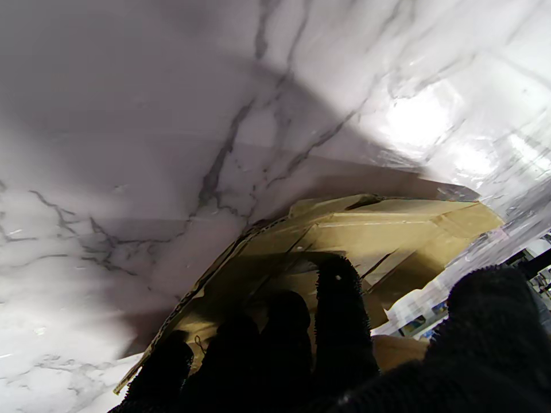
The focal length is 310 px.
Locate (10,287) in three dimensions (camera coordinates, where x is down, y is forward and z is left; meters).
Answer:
(0.021, 0.078, 0.069)

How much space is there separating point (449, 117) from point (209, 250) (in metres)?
0.099

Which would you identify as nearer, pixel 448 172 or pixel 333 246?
pixel 333 246

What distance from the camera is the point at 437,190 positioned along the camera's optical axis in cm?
15.7

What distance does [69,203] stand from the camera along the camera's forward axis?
0.068 m

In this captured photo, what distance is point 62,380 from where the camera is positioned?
5.28 inches

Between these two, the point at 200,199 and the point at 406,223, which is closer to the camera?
the point at 200,199

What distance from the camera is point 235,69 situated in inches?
2.45

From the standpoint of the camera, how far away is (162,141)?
0.067m

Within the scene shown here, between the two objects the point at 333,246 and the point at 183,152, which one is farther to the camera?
the point at 333,246

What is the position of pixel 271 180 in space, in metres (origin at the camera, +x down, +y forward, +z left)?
(-0.008, 0.095, 0.001)

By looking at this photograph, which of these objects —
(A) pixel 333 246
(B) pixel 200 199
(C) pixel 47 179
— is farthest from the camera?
(A) pixel 333 246

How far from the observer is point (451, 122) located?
0.393ft

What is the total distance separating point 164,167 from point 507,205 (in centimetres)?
31.0

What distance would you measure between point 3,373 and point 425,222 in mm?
186

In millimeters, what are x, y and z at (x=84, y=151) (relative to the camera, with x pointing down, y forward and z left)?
(-11, 60, 38)

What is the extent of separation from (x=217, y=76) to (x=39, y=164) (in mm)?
38

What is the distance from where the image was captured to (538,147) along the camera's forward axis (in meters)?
0.194

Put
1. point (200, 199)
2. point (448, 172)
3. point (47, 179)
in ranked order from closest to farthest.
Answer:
point (47, 179) → point (200, 199) → point (448, 172)

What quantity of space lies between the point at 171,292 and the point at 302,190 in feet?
0.208

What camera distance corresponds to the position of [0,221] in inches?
2.47

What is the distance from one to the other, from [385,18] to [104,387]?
20.7 cm

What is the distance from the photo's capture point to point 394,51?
7.9 centimetres
